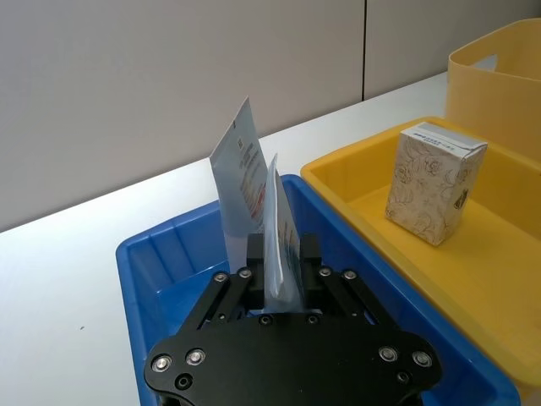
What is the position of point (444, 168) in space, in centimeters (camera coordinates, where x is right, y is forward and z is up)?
(14.5, 27.4, 2.9)

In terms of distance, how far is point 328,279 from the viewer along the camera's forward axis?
0.483ft

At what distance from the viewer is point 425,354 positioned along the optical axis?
10.5 centimetres

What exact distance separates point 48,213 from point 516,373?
52.1 cm

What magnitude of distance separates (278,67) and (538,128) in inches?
12.78

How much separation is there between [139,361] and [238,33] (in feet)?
1.298

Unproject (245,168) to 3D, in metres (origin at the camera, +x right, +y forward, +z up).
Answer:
(-0.016, 0.218, 0.023)

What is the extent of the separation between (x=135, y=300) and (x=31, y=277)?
20.7cm

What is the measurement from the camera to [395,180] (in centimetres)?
32.6

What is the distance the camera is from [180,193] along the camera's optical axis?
0.447 meters

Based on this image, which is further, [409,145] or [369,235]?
[409,145]

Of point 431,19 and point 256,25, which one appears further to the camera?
point 431,19

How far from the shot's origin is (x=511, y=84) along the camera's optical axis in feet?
1.028

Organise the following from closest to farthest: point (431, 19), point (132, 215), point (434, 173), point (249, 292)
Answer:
1. point (249, 292)
2. point (434, 173)
3. point (132, 215)
4. point (431, 19)

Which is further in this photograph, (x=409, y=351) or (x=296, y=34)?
(x=296, y=34)

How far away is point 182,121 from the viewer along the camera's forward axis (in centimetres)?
46.6

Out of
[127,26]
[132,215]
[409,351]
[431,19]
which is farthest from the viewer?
[431,19]

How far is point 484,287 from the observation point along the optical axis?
0.923 ft

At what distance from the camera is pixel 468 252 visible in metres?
0.310

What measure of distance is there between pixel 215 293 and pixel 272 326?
3.6 centimetres

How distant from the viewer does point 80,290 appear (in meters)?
0.344

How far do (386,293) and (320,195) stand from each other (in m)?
0.107

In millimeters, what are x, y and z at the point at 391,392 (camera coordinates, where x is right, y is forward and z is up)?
(35, 94, -54)
